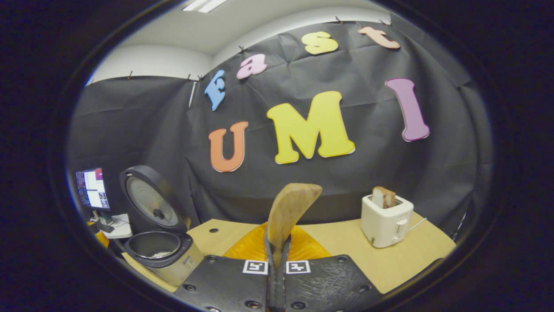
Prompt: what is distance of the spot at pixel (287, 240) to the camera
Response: 95 millimeters

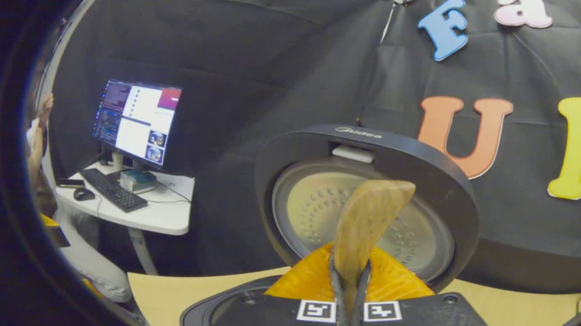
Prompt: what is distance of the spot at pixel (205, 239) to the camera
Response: 1048 millimeters

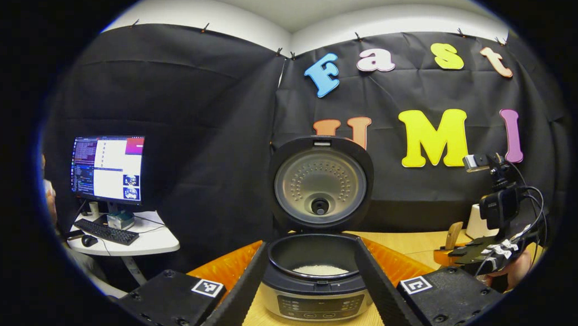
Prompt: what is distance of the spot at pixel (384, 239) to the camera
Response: 592 millimeters

